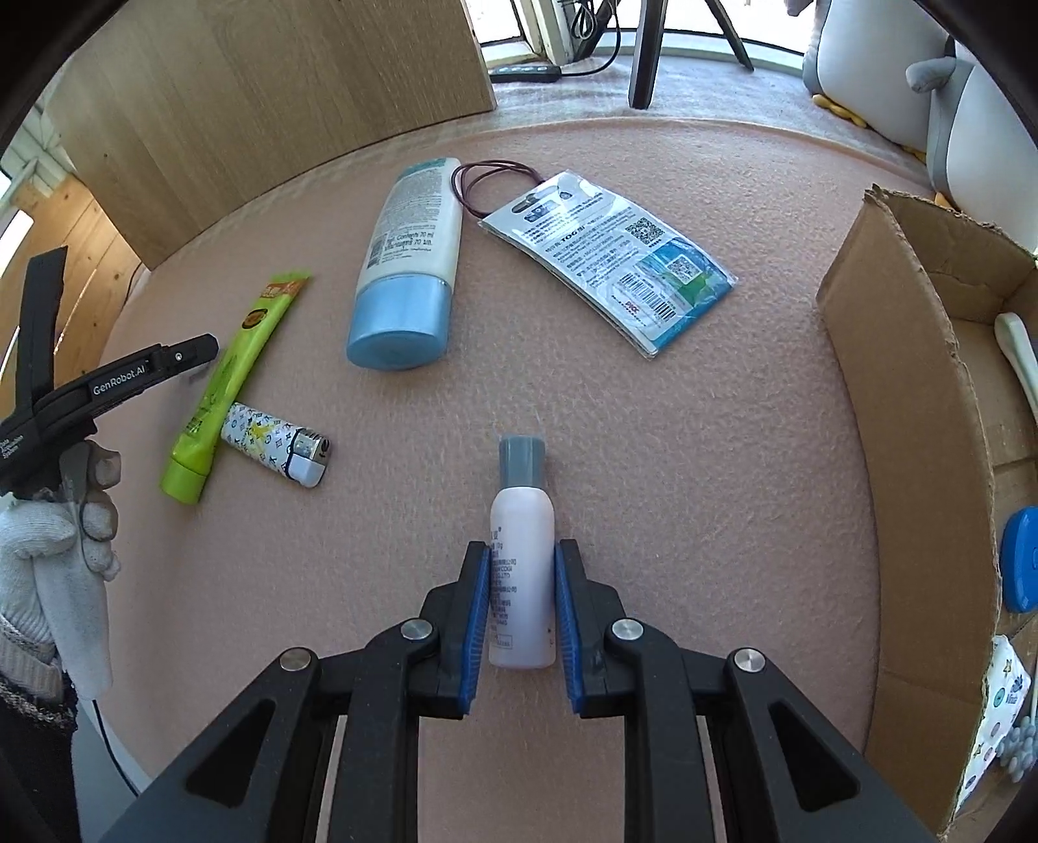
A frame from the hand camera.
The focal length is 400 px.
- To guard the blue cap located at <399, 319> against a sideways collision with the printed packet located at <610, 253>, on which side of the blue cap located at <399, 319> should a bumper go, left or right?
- Right
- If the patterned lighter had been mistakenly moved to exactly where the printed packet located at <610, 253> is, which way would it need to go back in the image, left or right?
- Left
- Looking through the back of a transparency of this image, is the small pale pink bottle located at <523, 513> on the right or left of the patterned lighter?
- Left
